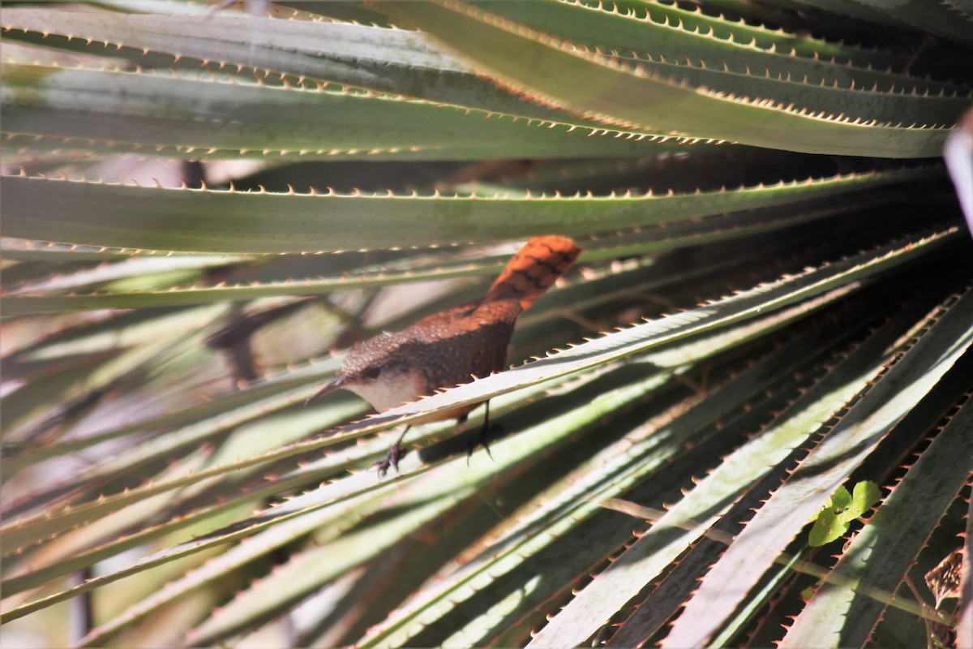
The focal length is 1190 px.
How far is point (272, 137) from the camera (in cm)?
41.2
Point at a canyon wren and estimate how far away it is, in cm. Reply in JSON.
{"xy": [452, 341], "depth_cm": 46.9}
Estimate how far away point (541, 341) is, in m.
0.534
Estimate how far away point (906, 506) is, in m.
0.402
